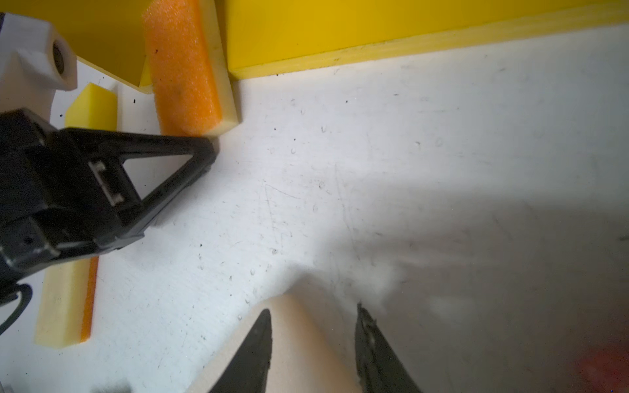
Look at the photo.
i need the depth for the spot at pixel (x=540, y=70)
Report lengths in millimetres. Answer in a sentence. Measured from the camera, the spot at pixel (x=540, y=70) is 94 millimetres away.
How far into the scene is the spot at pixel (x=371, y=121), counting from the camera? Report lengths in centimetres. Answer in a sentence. From the lens, the spot at pixel (x=371, y=121) is about 12.4 centimetres away.
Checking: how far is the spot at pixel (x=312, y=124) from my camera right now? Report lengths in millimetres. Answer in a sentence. In camera coordinates, the spot at pixel (x=312, y=124) has a depth of 141 millimetres.
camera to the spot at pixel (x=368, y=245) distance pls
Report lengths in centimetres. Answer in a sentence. In camera coordinates, the spot at pixel (x=368, y=245) has a depth of 11.6 centimetres.
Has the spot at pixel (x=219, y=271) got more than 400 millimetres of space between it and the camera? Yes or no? No
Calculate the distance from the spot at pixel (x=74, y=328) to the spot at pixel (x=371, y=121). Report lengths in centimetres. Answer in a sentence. Between the spot at pixel (x=74, y=328) and the spot at pixel (x=371, y=121), the distance is 32.8 centimetres.
